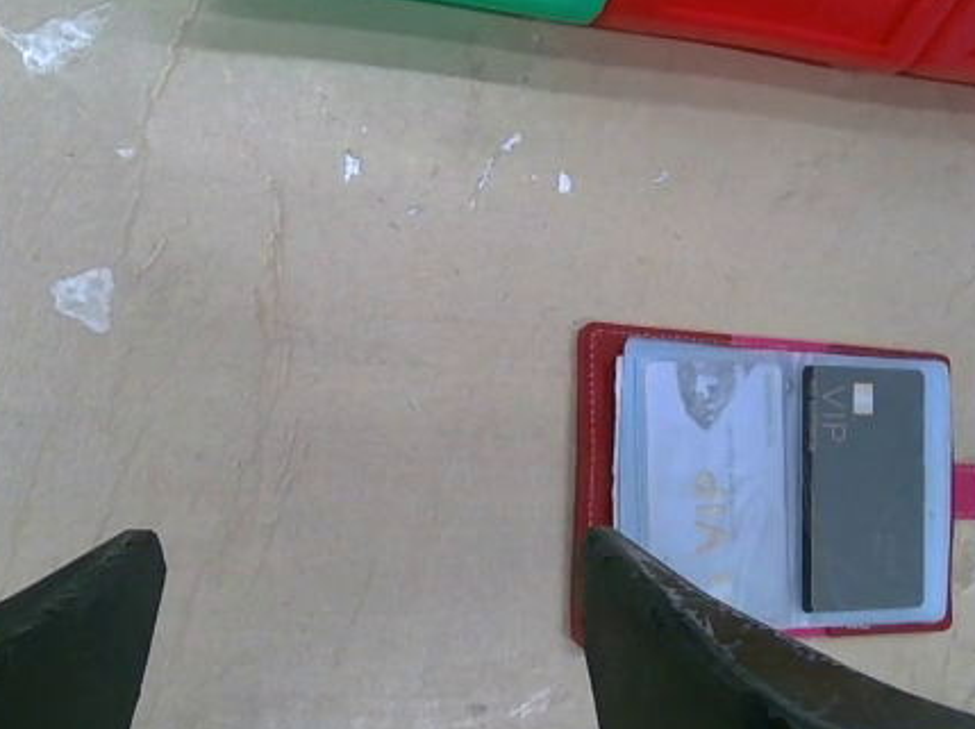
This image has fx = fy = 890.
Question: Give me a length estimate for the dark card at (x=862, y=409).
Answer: 85 mm

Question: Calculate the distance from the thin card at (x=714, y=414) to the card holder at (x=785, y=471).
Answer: 35 mm

